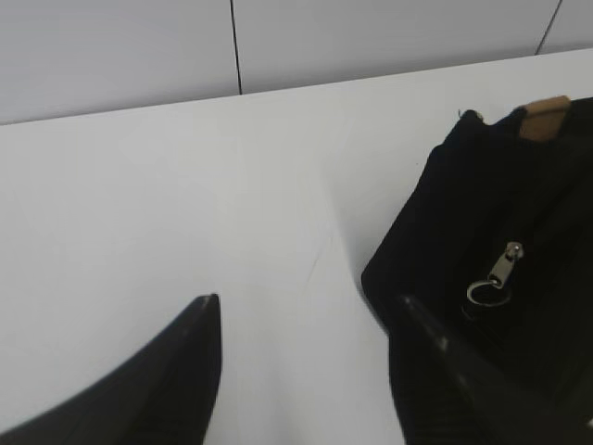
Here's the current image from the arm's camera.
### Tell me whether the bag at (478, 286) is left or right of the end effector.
Right.

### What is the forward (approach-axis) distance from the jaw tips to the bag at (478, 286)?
12.4 centimetres.

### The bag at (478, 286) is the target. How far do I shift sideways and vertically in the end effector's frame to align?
Right by 9.9 centimetres, then down by 6.1 centimetres.

